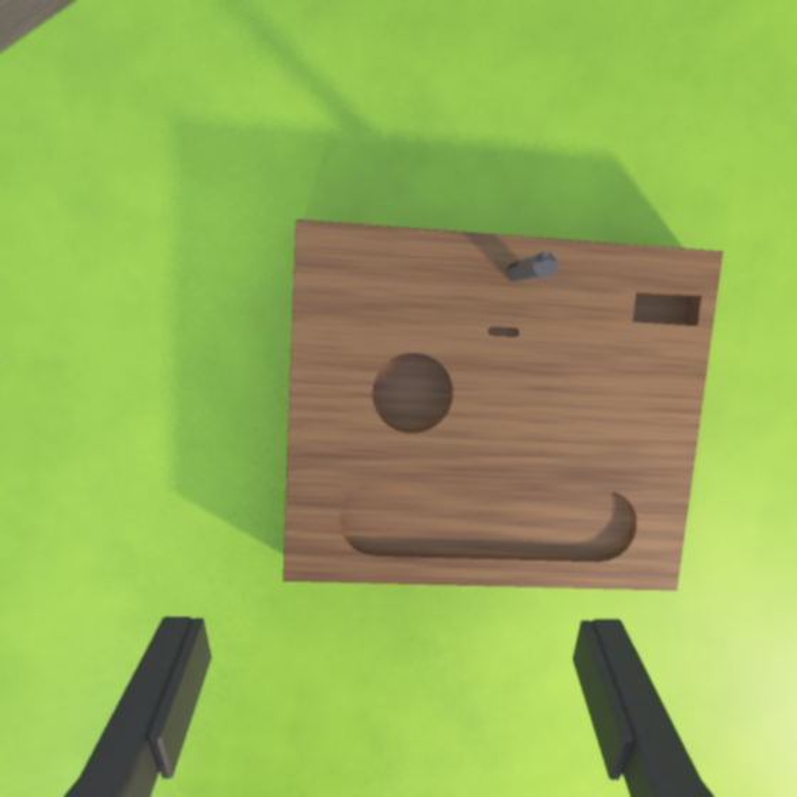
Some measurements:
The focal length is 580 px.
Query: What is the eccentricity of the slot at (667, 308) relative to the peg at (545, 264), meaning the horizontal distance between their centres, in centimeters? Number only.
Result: 7.0
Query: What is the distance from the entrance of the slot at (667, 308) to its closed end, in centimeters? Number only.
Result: 1.2
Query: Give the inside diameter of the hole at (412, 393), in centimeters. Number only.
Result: 3.5
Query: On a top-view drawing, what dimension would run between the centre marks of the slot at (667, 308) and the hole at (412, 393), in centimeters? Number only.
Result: 11.8
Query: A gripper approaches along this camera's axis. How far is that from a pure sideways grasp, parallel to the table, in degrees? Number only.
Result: 81
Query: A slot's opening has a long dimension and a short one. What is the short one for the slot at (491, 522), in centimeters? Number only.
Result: 3.5
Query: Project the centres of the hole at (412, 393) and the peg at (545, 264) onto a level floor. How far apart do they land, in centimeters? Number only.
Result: 6.8
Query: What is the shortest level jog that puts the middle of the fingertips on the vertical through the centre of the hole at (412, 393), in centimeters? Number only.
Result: 3.3
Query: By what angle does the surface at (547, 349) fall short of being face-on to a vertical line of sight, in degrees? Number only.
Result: 0
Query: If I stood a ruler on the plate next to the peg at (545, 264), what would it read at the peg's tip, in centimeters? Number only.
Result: 3.8
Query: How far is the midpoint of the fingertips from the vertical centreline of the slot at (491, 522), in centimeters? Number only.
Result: 6.3
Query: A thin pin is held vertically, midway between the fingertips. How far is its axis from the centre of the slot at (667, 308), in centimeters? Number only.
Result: 14.5
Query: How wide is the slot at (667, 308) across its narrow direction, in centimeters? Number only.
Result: 1.3
